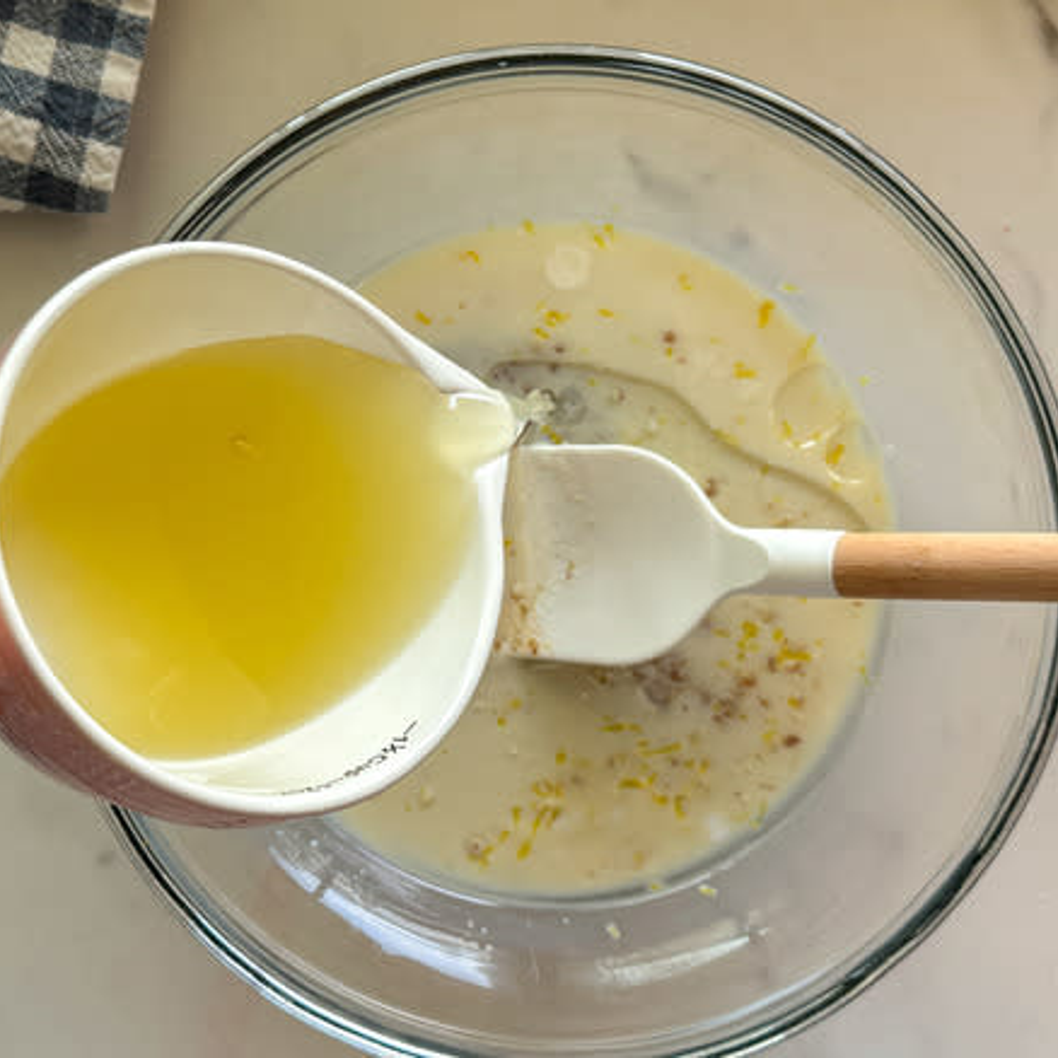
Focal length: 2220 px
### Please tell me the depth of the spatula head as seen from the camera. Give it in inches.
Approximately 19.7 inches

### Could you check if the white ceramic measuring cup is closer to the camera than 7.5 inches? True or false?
False

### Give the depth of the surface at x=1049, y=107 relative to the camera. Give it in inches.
Approximately 21.5 inches

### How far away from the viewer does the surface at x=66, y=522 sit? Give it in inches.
Approximately 17.4 inches

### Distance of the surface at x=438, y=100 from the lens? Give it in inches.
Approximately 21.0 inches

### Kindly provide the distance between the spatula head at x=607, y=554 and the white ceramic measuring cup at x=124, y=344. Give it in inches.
Approximately 4.9 inches

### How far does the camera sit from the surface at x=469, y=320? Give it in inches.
Approximately 21.2 inches

